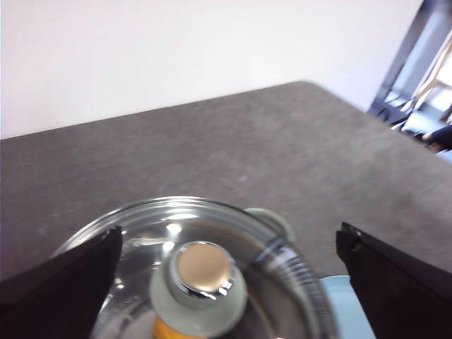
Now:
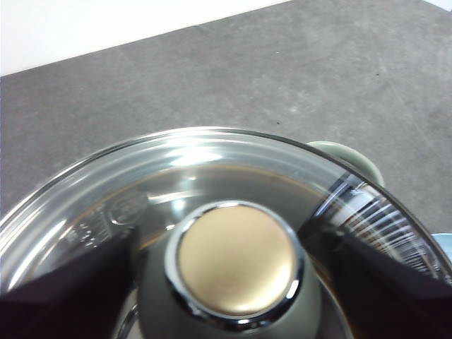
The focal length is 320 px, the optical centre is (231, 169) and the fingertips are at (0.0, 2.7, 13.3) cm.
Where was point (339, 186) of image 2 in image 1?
[272, 243]
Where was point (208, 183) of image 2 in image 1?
[185, 232]
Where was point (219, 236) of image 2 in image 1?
[195, 258]
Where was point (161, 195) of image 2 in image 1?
[152, 240]
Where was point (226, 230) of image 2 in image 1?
[199, 256]
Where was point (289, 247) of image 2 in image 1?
[229, 265]
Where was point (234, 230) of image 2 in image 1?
[203, 256]
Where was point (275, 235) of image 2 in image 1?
[223, 259]
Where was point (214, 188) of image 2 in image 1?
[188, 236]
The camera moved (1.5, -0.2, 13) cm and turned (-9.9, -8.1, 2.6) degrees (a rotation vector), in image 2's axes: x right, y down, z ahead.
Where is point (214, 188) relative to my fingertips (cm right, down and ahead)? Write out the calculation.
Same point in image 1: (188, 236)
Lens distortion: small
Without the rotation = (188, 236) rotated by (9.9, 8.1, -2.6) degrees = (236, 180)
Disparity in x = 236 - 214 = 22 px
Pixels from centre = 236 - 231 = 5 px
Depth = (focal length * move right - pixels from centre * move ahead) / disparity = (320 * 1.5 - 5 * 13) / 22 = (480 - 65) / 22 = 415 / 22 = 18.9 cm
Right of the camera = (x - centre x) * depth / focal length = (214 - 231) * 18.9 / 320 = -1.0 cm
Down from the camera = (y - centre y) * depth / focal length = (188 - 169) * 18.9 / 320 = 1.1 cm
From the fingertips = (right, down, depth) - fingertips = (-1.0, 1.1, 18.9) - (0.0, 2.7, 13.3) = (-1.0, -1.6, 5.6) cm
Is that point where the fingertips would close? no
